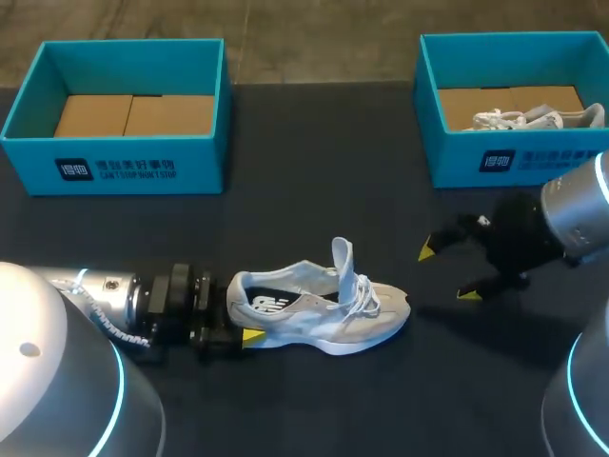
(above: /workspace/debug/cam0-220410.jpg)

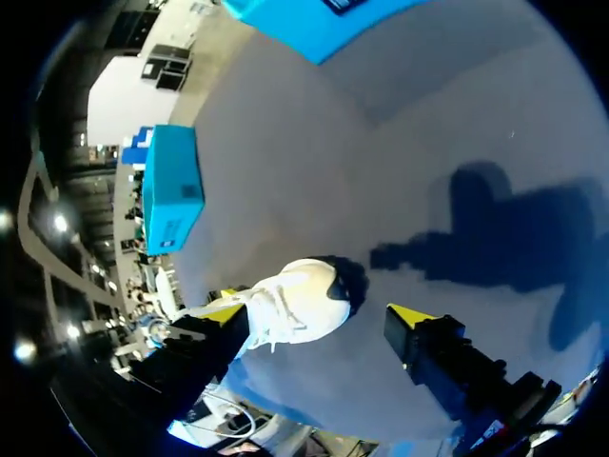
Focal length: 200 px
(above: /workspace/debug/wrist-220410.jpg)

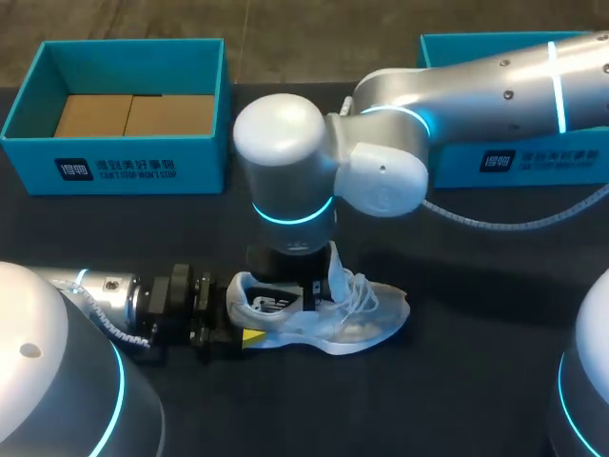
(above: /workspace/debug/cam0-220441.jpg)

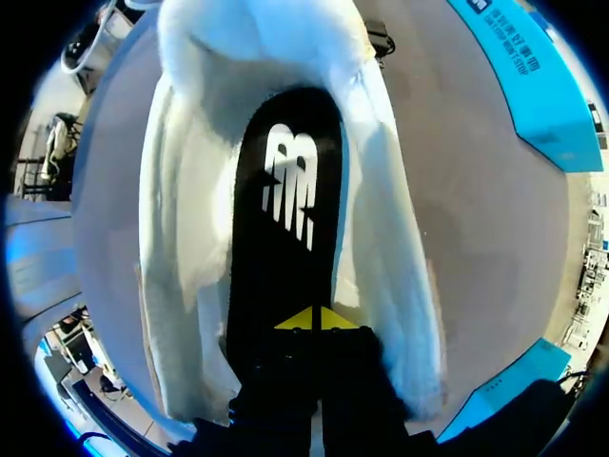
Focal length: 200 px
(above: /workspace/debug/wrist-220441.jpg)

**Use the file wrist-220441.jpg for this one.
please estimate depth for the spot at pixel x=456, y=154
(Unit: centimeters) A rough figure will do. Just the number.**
14

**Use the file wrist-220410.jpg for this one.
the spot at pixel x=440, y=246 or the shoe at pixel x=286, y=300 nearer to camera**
spot at pixel x=440, y=246

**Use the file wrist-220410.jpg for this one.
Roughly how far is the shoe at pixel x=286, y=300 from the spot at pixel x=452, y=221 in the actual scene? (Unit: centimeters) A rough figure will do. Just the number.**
19

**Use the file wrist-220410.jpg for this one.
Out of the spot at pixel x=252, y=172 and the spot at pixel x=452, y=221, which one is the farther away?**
spot at pixel x=252, y=172

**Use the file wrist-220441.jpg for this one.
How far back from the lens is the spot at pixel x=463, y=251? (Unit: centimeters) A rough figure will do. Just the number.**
15

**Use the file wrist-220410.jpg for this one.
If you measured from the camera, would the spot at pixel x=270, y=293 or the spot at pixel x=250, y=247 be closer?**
spot at pixel x=270, y=293

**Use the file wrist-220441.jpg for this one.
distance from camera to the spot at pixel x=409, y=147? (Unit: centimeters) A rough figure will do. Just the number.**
14

